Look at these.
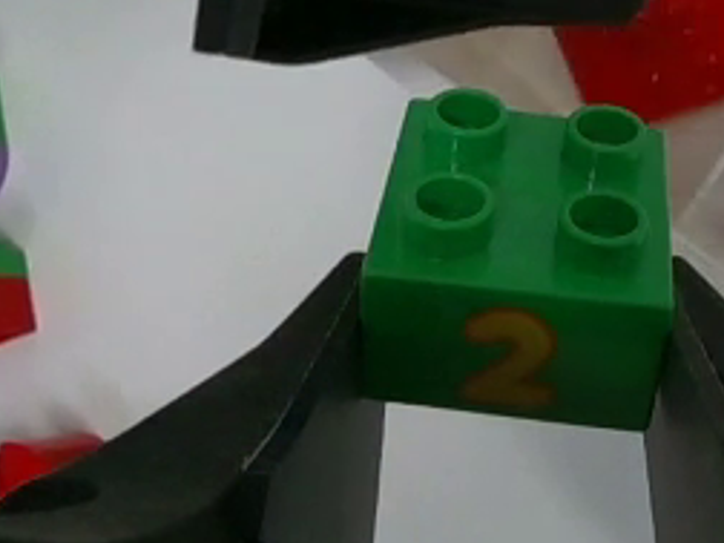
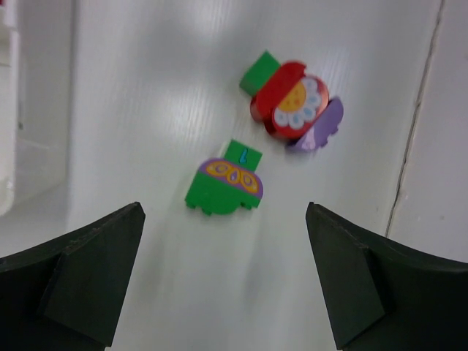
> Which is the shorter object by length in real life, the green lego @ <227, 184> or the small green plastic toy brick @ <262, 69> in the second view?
the small green plastic toy brick
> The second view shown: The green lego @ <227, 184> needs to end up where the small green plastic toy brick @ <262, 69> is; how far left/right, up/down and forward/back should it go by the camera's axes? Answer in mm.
right: 31 mm, up: 103 mm, forward: 0 mm
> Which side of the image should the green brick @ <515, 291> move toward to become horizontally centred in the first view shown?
left
